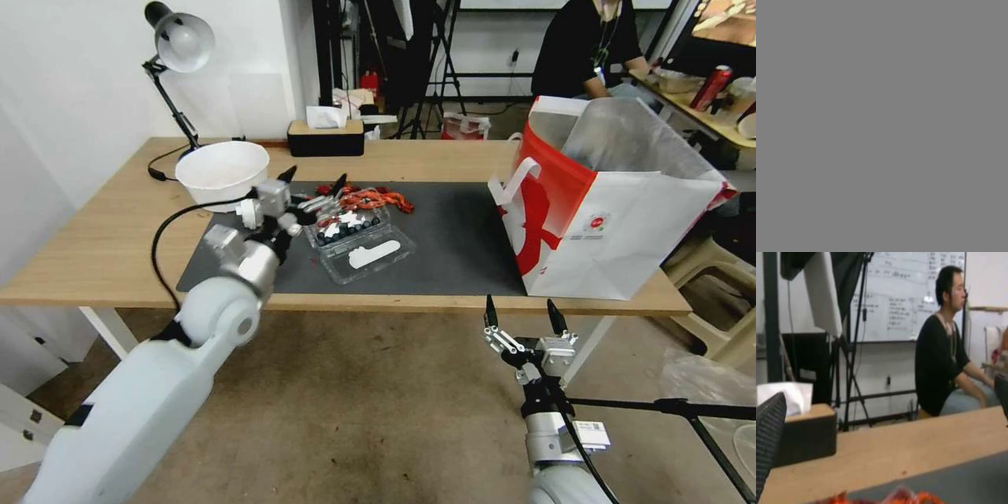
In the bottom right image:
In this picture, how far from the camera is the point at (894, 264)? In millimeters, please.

Around 2608 mm

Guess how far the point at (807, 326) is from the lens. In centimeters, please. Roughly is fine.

Around 254 cm

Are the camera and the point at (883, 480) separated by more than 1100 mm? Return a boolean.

False

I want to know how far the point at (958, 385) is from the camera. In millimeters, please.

Around 1880 mm

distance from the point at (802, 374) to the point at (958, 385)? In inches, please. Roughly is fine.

Around 60 in

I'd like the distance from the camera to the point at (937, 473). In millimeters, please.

Around 561 mm

